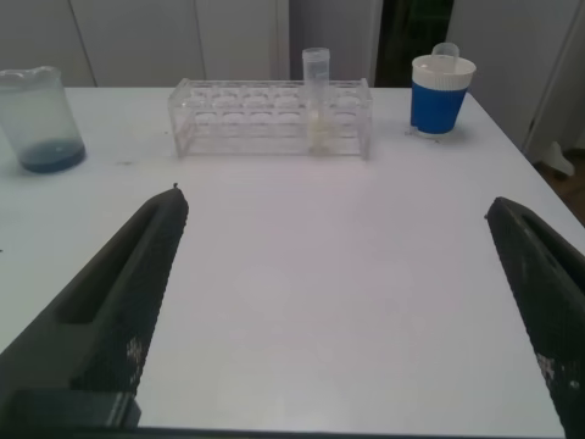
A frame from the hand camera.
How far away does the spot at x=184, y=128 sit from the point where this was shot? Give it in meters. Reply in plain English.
Along the camera's viewing axis, the spot at x=184, y=128 is 0.497 meters out.
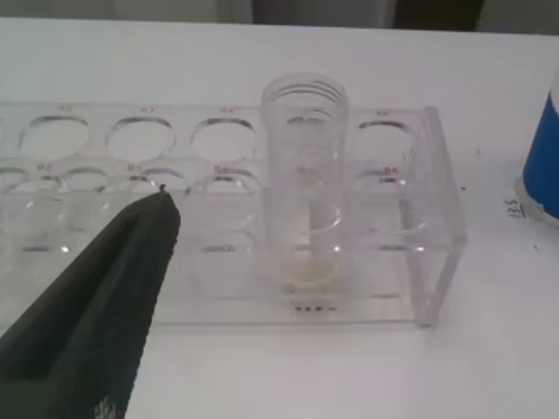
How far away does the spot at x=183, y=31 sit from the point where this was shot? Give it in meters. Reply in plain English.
Along the camera's viewing axis, the spot at x=183, y=31 is 0.405 meters out.
